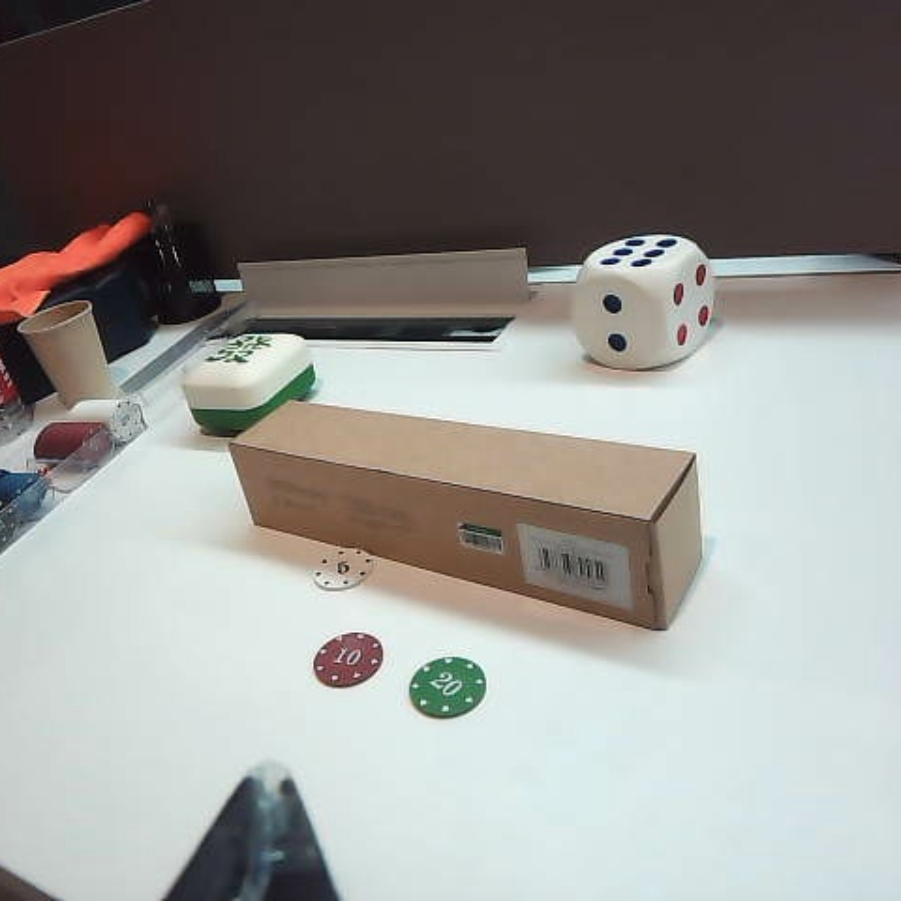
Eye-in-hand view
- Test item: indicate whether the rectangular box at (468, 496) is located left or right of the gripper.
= right
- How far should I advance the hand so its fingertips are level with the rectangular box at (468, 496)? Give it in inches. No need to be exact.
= 13
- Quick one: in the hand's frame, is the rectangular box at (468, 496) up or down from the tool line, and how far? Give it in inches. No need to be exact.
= 7 down
